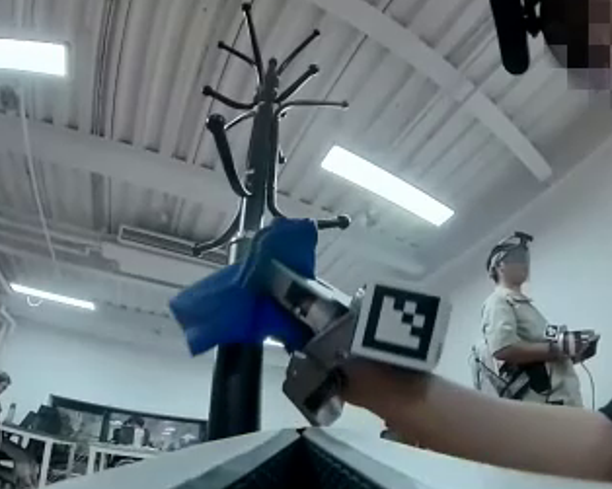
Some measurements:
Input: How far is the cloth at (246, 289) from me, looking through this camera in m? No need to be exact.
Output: 0.3 m
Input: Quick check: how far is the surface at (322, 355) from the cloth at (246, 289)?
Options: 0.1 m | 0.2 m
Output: 0.1 m
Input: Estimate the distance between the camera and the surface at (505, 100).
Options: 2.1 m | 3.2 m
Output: 2.1 m
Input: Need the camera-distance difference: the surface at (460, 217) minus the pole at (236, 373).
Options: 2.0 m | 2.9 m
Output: 2.9 m
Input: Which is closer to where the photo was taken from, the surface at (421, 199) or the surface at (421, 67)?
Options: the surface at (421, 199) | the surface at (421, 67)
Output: the surface at (421, 67)
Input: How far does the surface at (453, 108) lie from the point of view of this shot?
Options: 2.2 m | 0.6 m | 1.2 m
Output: 2.2 m
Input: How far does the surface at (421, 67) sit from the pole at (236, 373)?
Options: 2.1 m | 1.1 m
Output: 2.1 m
